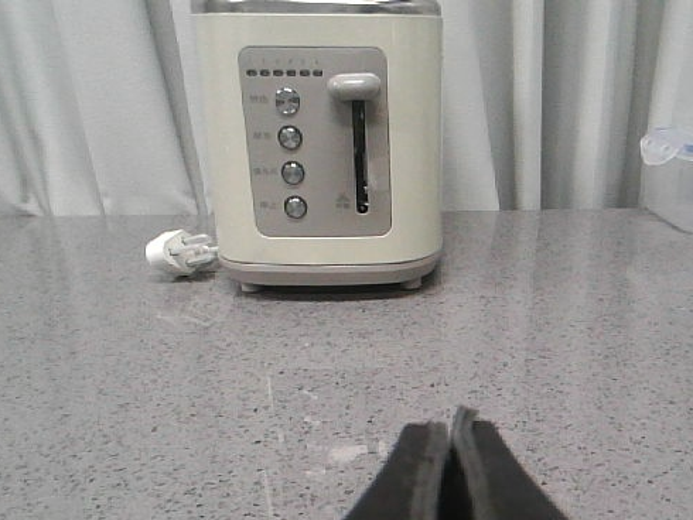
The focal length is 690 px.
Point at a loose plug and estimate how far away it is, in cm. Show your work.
Pixel: (177, 250)
Opposite edges: (181, 229), (181, 277)
Span in pixels = 277 − 229 = 48 px
Actual span ≈ 3.4 cm
Depth = focal length × actual span ÷ span in pixels = 690 × 3.4 ÷ 48 = 48.9 cm
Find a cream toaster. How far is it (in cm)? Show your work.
Pixel: (320, 140)
Opposite edges: (207, 146), (440, 146)
Span in pixels = 440 − 207 = 233 px
Actual span ≈ 14.1 cm
Depth = focal length × actual span ÷ span in pixels = 690 × 14.1 ÷ 233 = 41.8 cm
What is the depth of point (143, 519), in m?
0.25
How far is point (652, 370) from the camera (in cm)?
35.8
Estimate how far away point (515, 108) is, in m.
0.68
